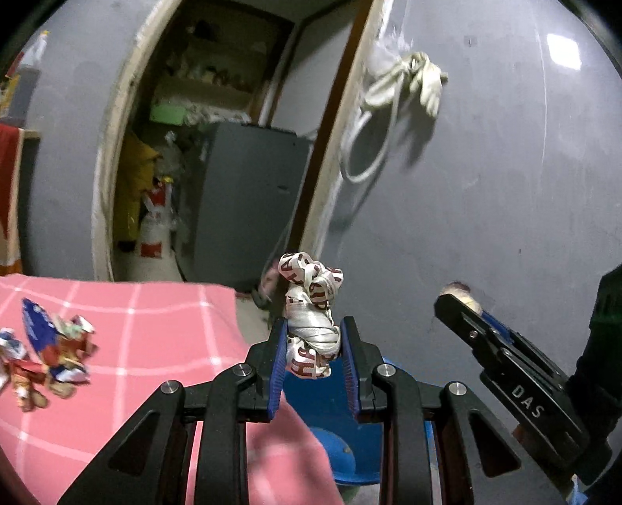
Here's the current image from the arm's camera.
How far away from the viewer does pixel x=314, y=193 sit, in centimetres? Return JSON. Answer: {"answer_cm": 86.1}
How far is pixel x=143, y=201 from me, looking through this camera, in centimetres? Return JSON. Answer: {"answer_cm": 122.1}
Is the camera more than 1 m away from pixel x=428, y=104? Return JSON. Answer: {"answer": false}
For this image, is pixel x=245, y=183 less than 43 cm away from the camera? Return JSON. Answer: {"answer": false}
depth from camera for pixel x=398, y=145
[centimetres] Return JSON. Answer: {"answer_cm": 73.4}
